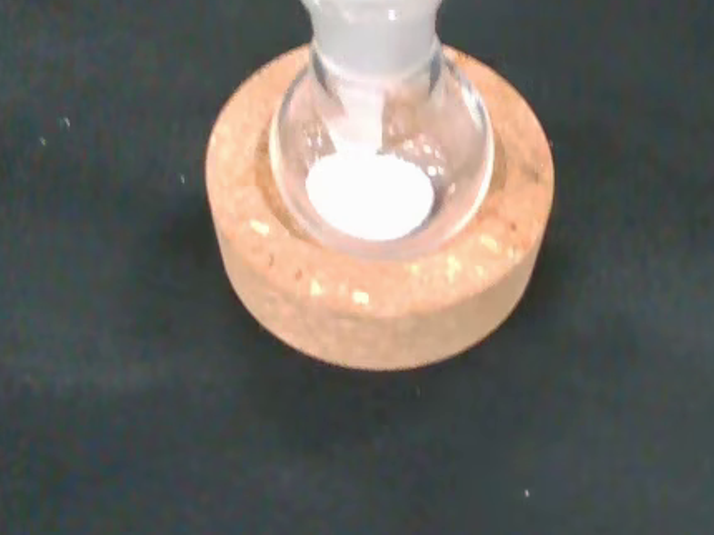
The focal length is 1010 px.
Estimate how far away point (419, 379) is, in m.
0.24
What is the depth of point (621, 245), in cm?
26.3
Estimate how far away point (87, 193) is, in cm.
25.4
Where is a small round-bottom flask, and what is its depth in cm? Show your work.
Pixel: (382, 150)
Endpoints: (281, 105), (487, 114)
Size in pixels = √((487 − 281)² + (114 − 105)²) = 206 px
Actual size ≈ 4.5 cm
Distance = focal length × actual size ÷ size in pixels = 1010 × 4.5 ÷ 206 = 22.1 cm
